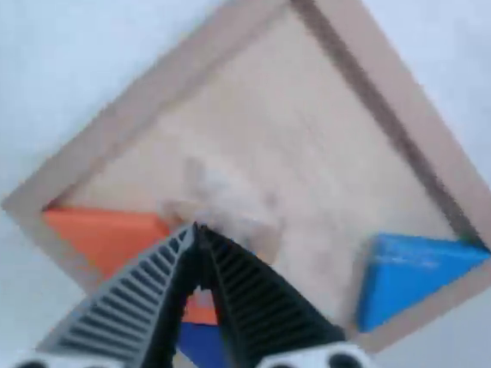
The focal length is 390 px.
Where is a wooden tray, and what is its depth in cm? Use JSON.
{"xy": [287, 98], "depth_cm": 12.0}
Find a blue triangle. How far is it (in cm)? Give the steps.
Pixel: (410, 267)
Opposite edges: (389, 234), (427, 295)
Size in pixels = sqrt((427 - 389)^2 + (295 - 234)^2) = 72 px
Real size ≈ 2.5 cm
Distance from the camera = focal length * real size / size in pixels = 390 * 2.5 / 72 = 13.5 cm
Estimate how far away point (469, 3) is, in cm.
11.1
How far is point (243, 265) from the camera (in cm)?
10.6
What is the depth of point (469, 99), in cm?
11.8
